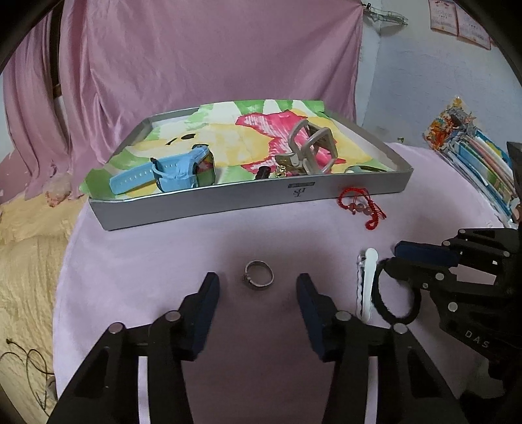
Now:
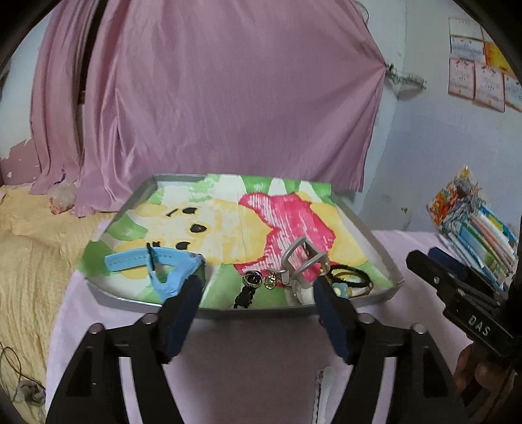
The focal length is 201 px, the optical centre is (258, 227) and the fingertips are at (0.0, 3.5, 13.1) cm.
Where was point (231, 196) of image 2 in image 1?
[227, 120]
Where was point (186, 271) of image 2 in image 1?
[195, 156]
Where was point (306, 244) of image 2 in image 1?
[309, 126]
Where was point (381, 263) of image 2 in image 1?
[387, 159]
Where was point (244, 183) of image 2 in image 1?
[237, 107]
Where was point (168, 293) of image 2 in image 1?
[178, 178]
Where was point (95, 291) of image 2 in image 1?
[100, 210]
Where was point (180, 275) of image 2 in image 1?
[189, 159]
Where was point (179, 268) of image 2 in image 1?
[186, 155]
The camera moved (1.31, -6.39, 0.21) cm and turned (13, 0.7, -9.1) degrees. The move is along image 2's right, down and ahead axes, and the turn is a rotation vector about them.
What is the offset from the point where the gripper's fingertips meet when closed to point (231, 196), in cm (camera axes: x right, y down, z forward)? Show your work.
Match in image 1: (227, 120)
Lens distortion: too large to triangulate
Depth: about 33.8 cm
Right of the camera = (x - centre x) * depth / focal length = (231 - 258) * 33.8 / 201 = -4.5 cm
Down from the camera = (y - centre y) * depth / focal length = (196 - 227) * 33.8 / 201 = -5.2 cm
Offset = (right, down, depth) - fingertips = (-4.5, -5.2, 33.8) - (0.0, 3.5, 13.1) = (-4.5, -8.7, 20.7) cm
If I closed now, would that point be between the fingertips? no
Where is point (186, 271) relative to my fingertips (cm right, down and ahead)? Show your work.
Match in image 1: (195, 156)
Lens distortion: too large to triangulate
Depth: about 15.0 cm
Right of the camera: about -5.7 cm
Down from the camera: about 3.5 cm
Offset = (right, down, depth) - fingertips = (-5.7, 3.5, 15.0) - (0.0, 3.5, 13.1) = (-5.7, 0.0, 1.9) cm
If I closed now, would that point be between the fingertips? no
